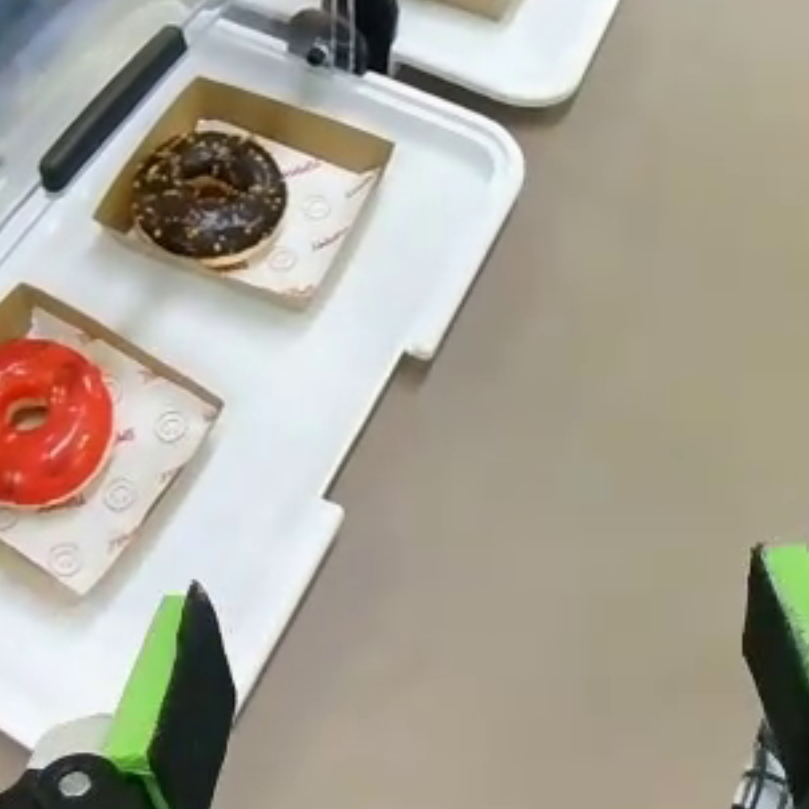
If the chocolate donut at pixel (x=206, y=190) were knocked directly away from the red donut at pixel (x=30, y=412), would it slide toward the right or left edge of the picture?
right
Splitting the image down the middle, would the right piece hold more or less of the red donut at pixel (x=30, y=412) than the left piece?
less
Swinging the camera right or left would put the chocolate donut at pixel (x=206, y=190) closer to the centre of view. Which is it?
left
